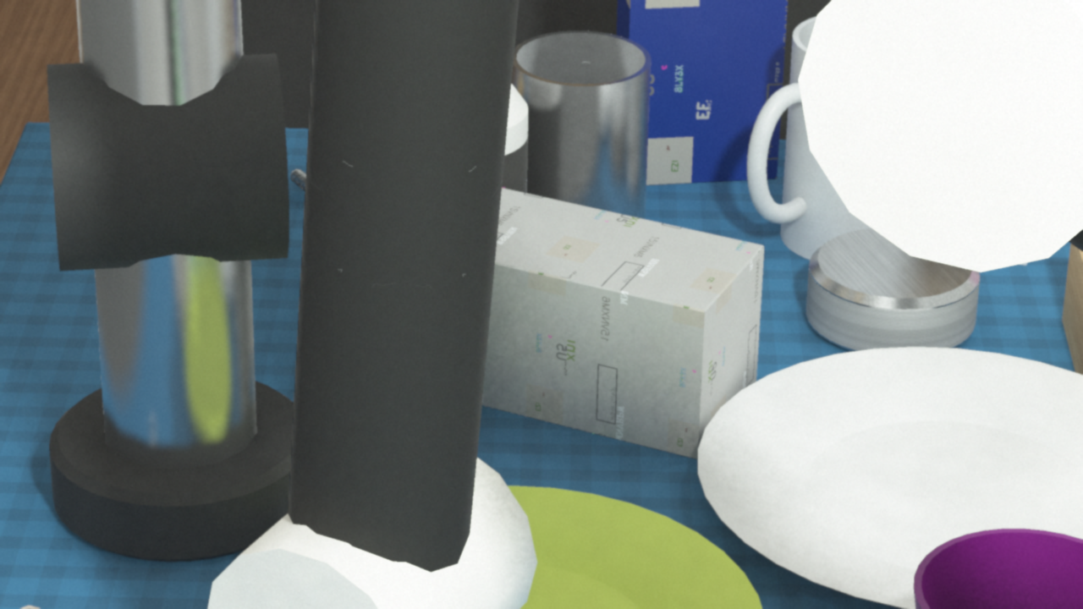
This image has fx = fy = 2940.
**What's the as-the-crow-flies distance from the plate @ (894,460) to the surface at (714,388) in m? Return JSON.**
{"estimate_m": 0.1}

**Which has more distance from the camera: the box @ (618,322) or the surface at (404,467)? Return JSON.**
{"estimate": "box @ (618,322)"}

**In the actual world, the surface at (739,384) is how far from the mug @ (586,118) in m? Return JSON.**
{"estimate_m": 0.2}

